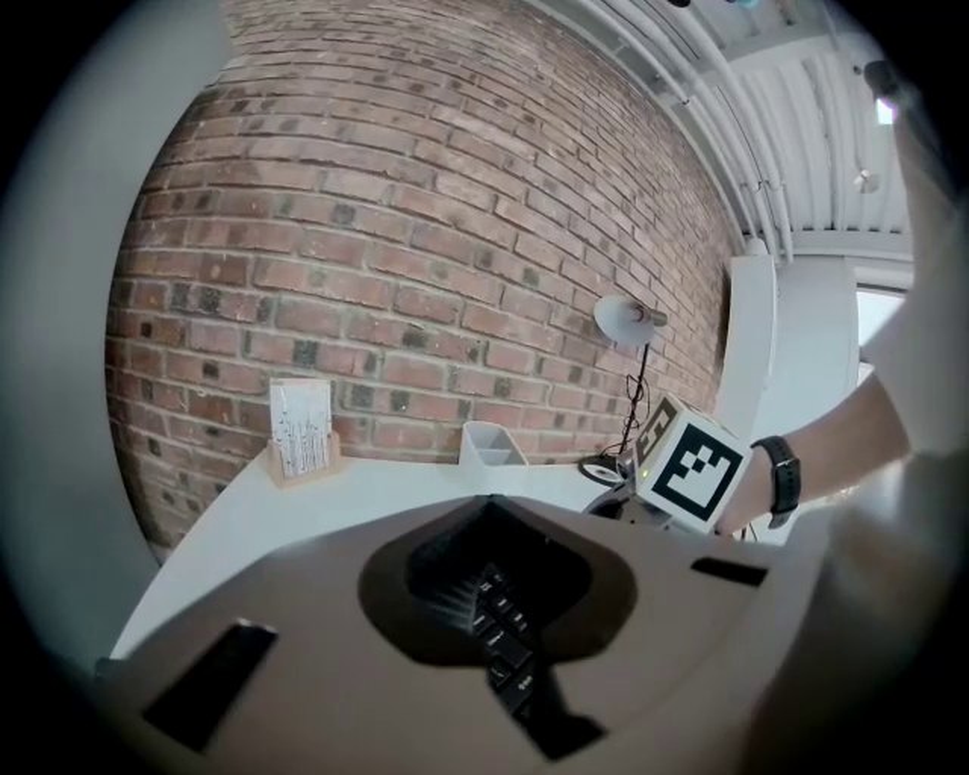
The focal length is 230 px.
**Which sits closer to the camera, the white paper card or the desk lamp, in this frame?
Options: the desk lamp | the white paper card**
the white paper card

